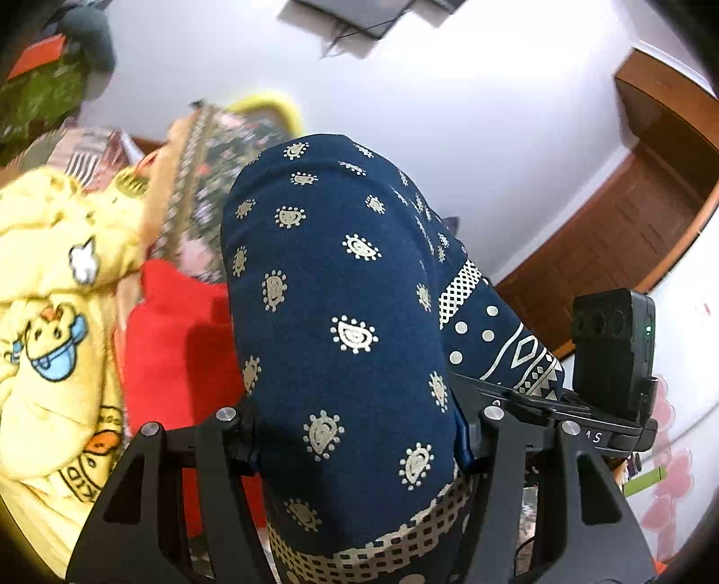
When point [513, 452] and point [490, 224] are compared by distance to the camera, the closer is point [513, 452].
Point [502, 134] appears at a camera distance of one hundred twenty-two centimetres.
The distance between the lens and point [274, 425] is seven centimetres.
